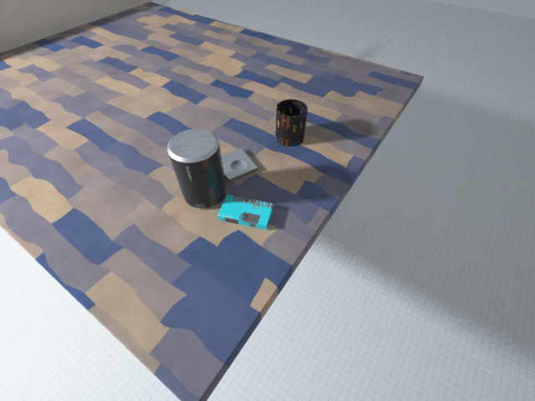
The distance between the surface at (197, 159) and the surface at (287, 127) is 22 centimetres.
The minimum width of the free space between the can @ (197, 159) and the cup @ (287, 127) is 15 centimetres.
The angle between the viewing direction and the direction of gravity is 40°.
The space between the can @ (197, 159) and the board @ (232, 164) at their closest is 1 centimetre.
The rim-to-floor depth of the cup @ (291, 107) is 6 centimetres.
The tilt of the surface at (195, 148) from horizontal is 0°.
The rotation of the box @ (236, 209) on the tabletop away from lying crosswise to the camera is 14°.
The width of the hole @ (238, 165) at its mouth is 3 centimetres.
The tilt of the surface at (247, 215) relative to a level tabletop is 0°.
